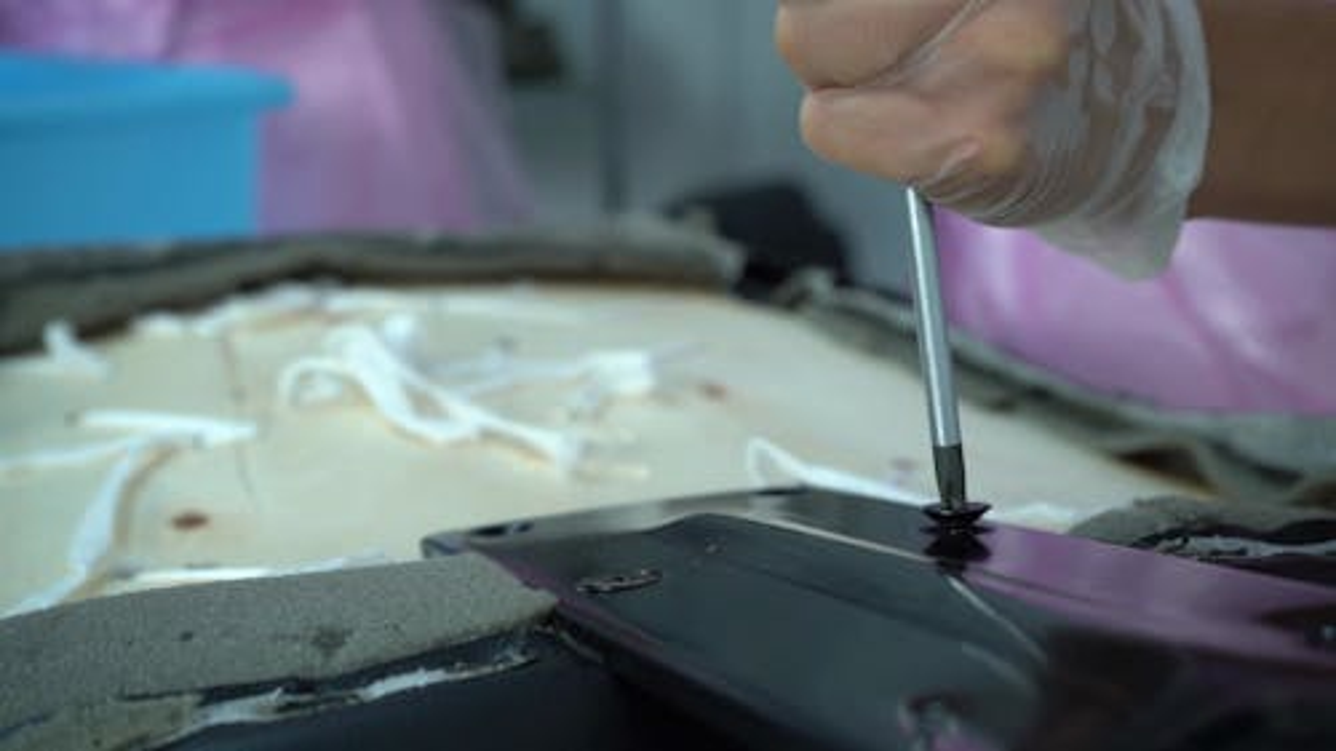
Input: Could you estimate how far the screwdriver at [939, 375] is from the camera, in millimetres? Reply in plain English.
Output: The screwdriver at [939, 375] is at a depth of 627 millimetres.
